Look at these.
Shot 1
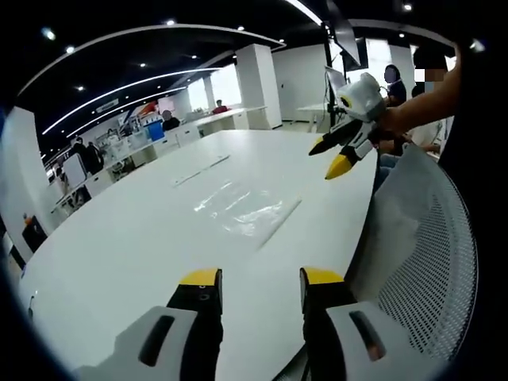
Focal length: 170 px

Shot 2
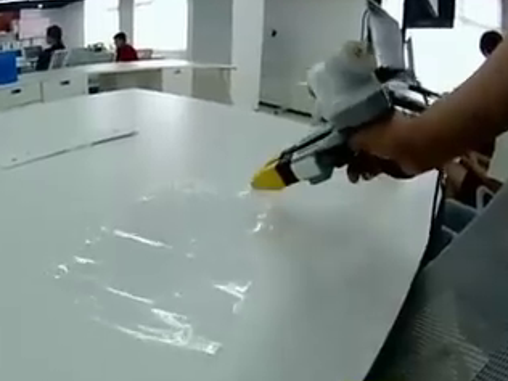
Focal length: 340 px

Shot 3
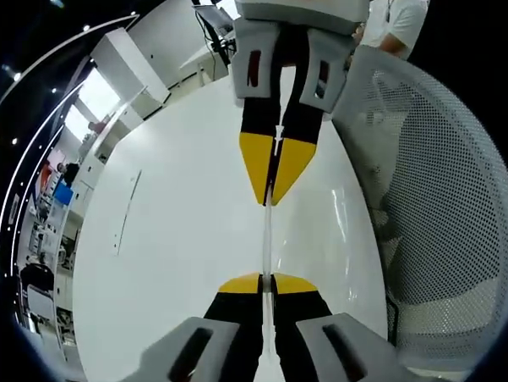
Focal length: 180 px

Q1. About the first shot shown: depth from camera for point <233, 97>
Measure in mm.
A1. 5325

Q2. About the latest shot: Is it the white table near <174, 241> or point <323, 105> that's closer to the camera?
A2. point <323, 105>

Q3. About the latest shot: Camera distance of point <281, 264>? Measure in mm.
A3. 224

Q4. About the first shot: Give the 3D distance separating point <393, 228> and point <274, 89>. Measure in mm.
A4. 4837

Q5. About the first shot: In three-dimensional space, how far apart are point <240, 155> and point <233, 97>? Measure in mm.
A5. 5663

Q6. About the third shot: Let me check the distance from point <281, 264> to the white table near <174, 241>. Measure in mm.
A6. 211

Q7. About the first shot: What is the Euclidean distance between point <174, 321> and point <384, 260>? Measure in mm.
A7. 280

